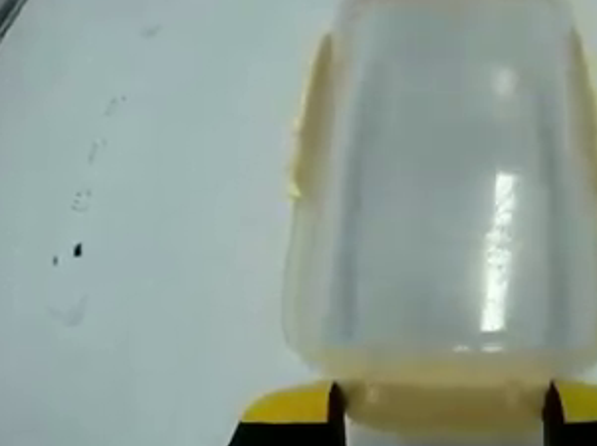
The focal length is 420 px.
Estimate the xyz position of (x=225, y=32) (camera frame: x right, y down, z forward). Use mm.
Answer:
(-68, -148, 316)

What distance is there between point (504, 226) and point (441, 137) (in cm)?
6.0

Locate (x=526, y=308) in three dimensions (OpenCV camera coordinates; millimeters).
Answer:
(100, 41, 168)

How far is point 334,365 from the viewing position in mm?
195

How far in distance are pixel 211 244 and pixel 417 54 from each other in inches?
6.54

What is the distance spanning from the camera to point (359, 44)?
0.808ft

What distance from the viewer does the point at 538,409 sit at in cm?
10.1

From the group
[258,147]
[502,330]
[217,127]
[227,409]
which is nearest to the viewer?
[502,330]

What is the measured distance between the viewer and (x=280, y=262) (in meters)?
0.227

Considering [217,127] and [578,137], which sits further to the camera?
[217,127]

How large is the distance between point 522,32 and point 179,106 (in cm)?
24.6

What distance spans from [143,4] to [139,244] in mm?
280

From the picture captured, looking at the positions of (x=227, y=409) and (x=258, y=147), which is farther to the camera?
(x=258, y=147)

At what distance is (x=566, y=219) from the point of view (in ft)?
0.568

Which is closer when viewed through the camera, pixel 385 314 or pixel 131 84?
pixel 385 314

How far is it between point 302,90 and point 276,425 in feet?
0.694

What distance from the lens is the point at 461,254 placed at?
7.40 inches

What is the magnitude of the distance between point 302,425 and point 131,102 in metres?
0.314

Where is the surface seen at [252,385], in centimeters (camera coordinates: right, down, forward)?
(-2.9, 8.4, 21.1)

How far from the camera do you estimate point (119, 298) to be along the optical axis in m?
0.267

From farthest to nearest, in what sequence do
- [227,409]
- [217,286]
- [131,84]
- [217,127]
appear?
[131,84], [217,127], [217,286], [227,409]

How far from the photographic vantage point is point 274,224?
0.235 m

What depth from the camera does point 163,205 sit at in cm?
27.5
